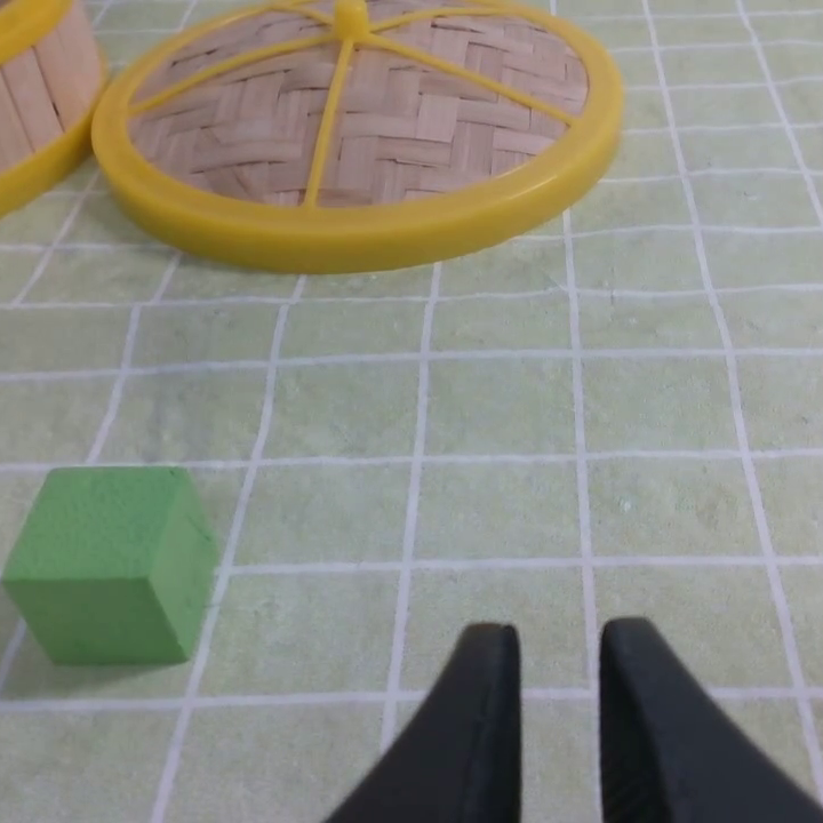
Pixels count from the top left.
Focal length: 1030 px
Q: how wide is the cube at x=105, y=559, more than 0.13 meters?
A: no
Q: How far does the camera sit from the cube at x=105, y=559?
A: The cube at x=105, y=559 sits about 0.239 meters away.
